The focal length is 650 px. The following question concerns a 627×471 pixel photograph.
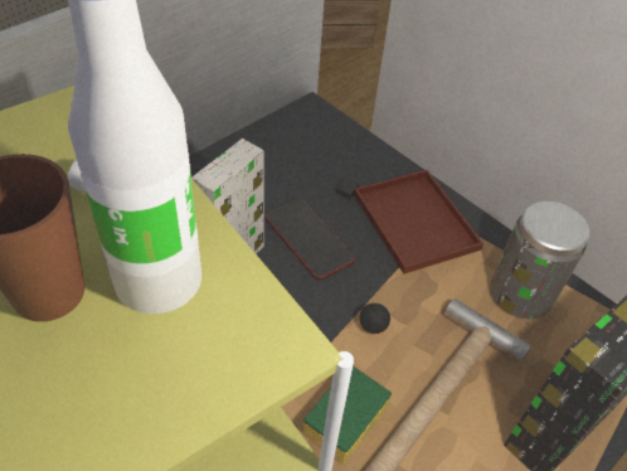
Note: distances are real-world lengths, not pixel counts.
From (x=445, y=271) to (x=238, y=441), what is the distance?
0.465 metres

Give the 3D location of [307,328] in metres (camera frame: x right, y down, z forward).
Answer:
(-0.004, 0.060, 0.426)

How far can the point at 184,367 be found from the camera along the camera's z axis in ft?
1.319

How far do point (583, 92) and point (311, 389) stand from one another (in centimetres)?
63.0

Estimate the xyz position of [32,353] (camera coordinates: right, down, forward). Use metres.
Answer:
(-0.176, 0.074, 0.402)

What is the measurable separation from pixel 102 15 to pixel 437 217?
765 millimetres

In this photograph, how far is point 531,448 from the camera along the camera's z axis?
721mm

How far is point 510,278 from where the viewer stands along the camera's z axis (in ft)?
2.763

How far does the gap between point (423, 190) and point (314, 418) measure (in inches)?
17.27

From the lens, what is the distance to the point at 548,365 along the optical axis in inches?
32.91

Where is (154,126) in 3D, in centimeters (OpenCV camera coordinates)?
(-7.9, -5.4, 32.3)

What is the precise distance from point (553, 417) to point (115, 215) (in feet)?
1.660

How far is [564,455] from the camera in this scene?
2.236 feet

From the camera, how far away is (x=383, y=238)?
951 mm

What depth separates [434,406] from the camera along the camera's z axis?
0.764 m

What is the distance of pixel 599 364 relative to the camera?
23.31 inches

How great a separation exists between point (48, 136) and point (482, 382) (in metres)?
0.576

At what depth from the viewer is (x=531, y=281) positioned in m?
0.819
